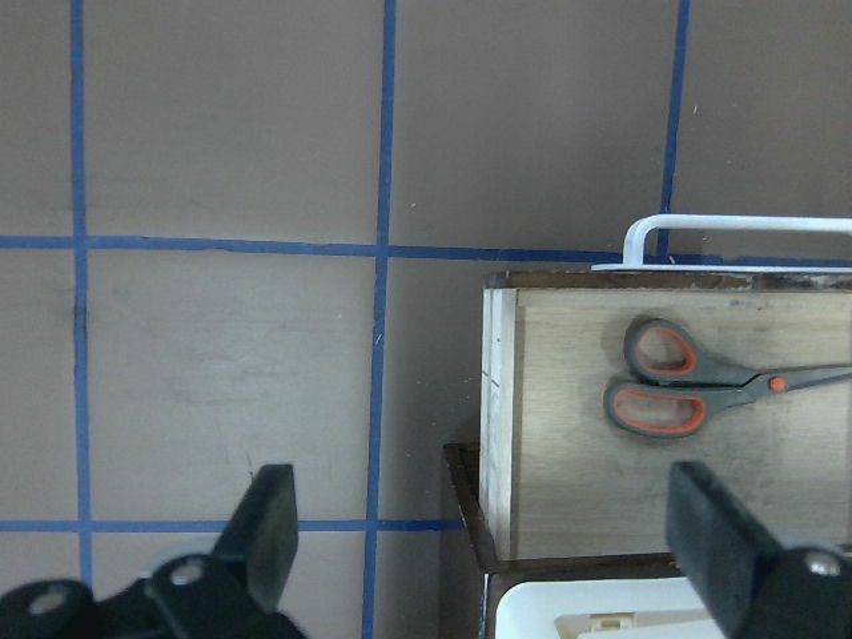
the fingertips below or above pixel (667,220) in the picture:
below
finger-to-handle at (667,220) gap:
264 mm
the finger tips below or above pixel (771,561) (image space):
above
